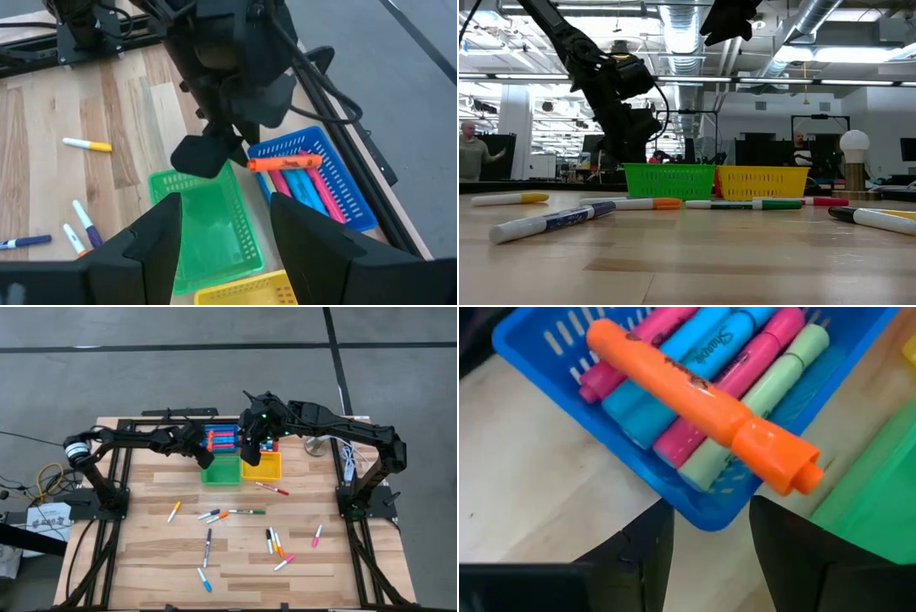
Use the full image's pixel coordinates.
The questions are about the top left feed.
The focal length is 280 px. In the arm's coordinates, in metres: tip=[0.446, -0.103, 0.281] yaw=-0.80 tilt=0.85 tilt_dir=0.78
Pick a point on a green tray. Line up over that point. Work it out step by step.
Green tray: at (212, 229)
Where the gripper would land: (208, 269)
Error right in the picture ~ 0.005 m
Error up in the picture ~ 0.054 m
Picture right, in the arm's axes = (cos(yaw), sin(yaw)) = (cos(-0.80), sin(-0.80)) = (0.697, -0.717)
Picture up, in the arm's axes = (-sin(yaw), cos(yaw)) = (0.717, 0.697)
Move = error right * picture right + error up * picture up = 0.005 * (0.697, -0.717) + 0.054 * (0.717, 0.697) = (0.042, 0.034) m
New position = tip + move = (0.446, -0.103) + (0.042, 0.034) = (0.488, -0.069) m
Length of the move = sqrt(0.042**2 + 0.034**2) = 0.054 m
Lined up already (within 0.02 m)? 0.054 >= 0.02, so no
